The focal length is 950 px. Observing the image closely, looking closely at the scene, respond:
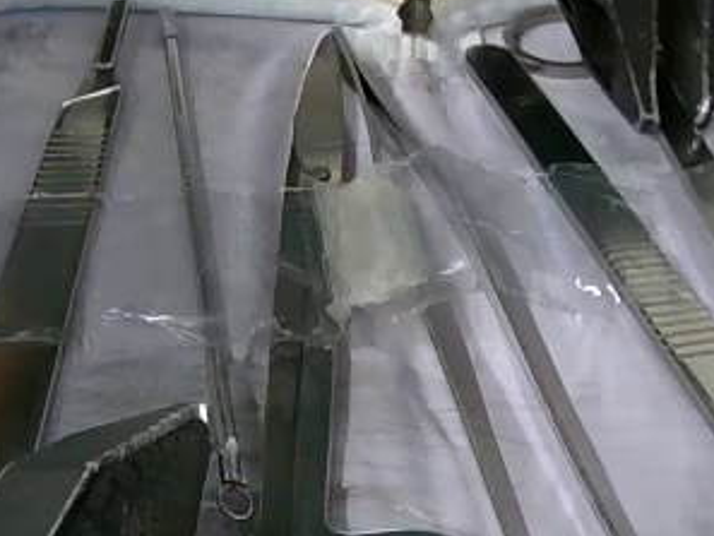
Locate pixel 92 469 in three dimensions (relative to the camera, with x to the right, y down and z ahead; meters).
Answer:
(-0.022, 0.017, 0.079)

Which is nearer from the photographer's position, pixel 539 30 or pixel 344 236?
pixel 344 236

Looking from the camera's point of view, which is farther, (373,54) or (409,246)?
(373,54)

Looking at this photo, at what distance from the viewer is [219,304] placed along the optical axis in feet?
0.40

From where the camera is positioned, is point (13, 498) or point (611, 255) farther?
point (611, 255)

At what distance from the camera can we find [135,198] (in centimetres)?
14.0

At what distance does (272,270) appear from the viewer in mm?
126

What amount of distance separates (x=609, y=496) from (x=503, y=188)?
0.172 ft

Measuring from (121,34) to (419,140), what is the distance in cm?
6.2

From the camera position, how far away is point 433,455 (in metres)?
0.10

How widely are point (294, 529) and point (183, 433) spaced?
0.02m

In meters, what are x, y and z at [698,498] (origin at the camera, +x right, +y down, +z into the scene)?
(0.037, 0.025, 0.096)

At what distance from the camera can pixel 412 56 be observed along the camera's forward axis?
6.52 inches

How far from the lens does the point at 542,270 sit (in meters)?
0.12

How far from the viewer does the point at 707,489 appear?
97 millimetres

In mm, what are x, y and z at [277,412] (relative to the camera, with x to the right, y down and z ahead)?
(-9, 17, 109)

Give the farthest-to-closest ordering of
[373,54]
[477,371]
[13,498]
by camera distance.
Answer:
1. [373,54]
2. [477,371]
3. [13,498]

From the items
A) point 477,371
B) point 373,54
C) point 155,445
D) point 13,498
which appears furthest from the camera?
point 373,54

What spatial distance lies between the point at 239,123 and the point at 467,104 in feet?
0.12

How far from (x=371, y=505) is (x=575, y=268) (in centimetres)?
4.3

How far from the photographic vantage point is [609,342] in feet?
0.37

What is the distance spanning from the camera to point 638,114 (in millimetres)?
140
